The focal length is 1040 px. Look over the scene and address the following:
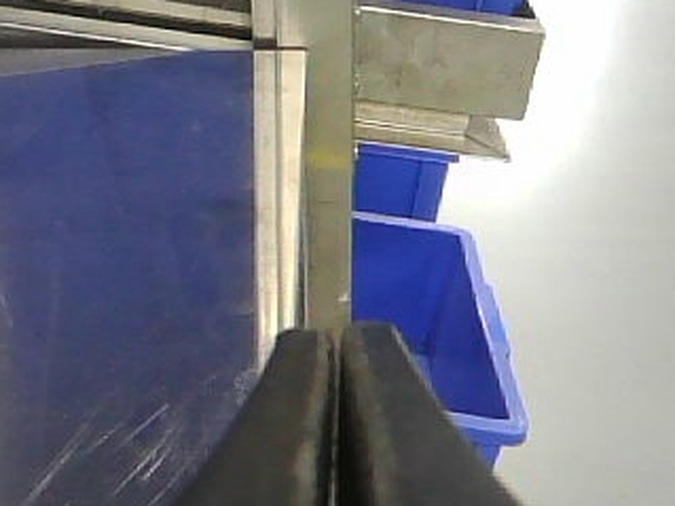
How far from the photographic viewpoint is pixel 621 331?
1735 millimetres

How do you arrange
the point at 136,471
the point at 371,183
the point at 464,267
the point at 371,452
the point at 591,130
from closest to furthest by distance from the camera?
the point at 371,452
the point at 136,471
the point at 464,267
the point at 371,183
the point at 591,130

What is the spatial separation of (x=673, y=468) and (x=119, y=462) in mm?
1282

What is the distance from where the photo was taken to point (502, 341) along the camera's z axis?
3.748 feet

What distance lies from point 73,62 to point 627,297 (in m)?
1.377

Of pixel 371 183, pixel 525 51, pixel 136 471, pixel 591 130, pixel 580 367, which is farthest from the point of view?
pixel 591 130

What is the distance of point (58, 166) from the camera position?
1.629ft

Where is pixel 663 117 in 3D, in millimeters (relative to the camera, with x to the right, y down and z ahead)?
(762, -317, 2437)

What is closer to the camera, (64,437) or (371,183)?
(64,437)

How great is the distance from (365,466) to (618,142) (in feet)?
7.629

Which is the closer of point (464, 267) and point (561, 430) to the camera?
point (464, 267)

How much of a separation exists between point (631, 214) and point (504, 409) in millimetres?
1108

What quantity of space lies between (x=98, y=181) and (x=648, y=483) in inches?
45.20

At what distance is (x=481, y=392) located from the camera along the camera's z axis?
1.123m

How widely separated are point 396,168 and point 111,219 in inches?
38.91

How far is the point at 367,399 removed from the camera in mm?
100

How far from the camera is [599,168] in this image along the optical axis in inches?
87.46

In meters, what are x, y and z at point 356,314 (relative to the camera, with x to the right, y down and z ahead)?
(0.025, 0.078, 1.363)

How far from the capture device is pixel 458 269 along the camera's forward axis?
1290 millimetres

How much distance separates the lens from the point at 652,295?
182.2 centimetres

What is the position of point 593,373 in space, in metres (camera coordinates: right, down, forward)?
(0.393, 0.183, 1.641)

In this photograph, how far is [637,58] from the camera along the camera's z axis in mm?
2739
